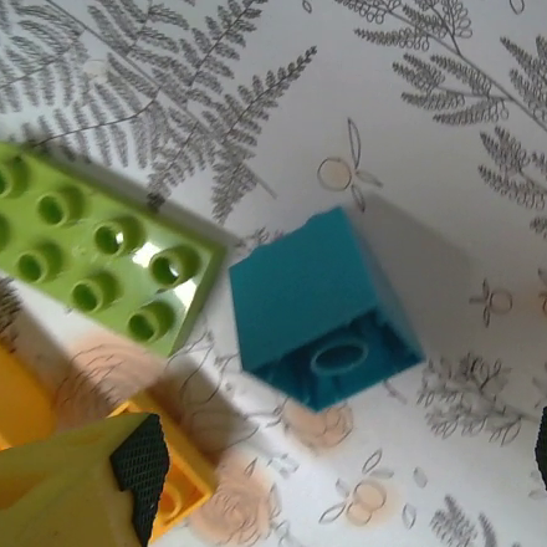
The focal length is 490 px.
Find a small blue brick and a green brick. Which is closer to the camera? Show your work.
Small blue brick: pixel (317, 317), depth ~ 9.6 cm
Green brick: pixel (81, 243), depth ~ 12.2 cm
Comparison: 9.6 < 12.2
Answer: small blue brick
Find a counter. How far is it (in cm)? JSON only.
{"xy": [541, 100], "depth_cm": 11.4}
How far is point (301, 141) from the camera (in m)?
0.121
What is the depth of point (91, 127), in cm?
12.7
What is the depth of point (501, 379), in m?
0.124
